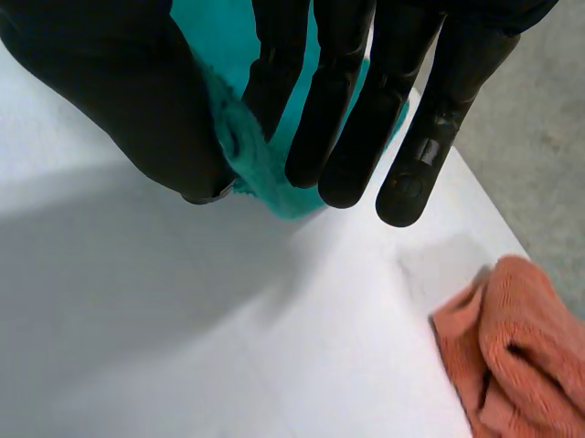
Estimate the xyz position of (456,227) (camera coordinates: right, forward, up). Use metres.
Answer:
(0.184, 0.395, -0.013)

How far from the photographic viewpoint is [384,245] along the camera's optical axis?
27.0 centimetres

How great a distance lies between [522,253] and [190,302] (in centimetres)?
56.6

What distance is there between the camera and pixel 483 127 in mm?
557

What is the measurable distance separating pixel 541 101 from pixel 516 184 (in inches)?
4.86

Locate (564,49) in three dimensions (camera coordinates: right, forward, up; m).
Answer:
(0.369, 0.479, 0.224)

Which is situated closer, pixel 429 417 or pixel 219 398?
pixel 219 398

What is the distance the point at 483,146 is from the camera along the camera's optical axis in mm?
565

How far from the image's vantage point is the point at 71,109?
0.153 meters

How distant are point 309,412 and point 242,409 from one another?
35 mm

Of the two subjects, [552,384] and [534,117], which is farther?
[534,117]

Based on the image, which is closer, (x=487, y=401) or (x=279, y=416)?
(x=279, y=416)

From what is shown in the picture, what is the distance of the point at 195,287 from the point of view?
0.153 m

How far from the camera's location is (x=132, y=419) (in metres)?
0.115

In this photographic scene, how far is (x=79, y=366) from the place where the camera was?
4.44 inches

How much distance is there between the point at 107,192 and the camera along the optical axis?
0.482 feet

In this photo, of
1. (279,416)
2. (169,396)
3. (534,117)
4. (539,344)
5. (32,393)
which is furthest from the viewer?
(534,117)

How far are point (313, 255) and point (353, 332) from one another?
1.94 inches

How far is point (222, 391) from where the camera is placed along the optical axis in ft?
0.455

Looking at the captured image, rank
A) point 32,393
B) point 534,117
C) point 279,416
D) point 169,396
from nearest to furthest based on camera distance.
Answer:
1. point 32,393
2. point 169,396
3. point 279,416
4. point 534,117

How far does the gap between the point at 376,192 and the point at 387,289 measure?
0.295 ft

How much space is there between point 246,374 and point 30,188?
109 mm

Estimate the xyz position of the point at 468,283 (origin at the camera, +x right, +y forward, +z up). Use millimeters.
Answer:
(171, 343, -65)
